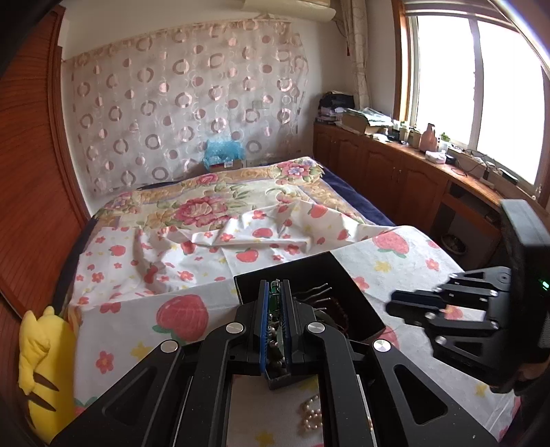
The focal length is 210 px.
Operator: what depth is the circle-patterned curtain seen at (185,102) at
(in centimeters) Return JSON.
Robot: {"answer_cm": 146}
Operator: Work out whether the floral quilt seen at (206,203) or the surface at (361,108) is the more distant one. Return JSON.
Robot: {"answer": "surface at (361,108)"}
Operator: What is the direct line distance between the circle-patterned curtain seen at (185,102) and the floral quilt seen at (206,203)? (in centimeters) Return JSON.
Robot: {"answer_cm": 114}
Operator: The surface at (294,113) is how far from the camera? (in centimeters) Return JSON.
Robot: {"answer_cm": 185}
Operator: Could you estimate how far the surface at (293,323) is from the camera? (in centimeters) Return JSON.
Robot: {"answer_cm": 8}
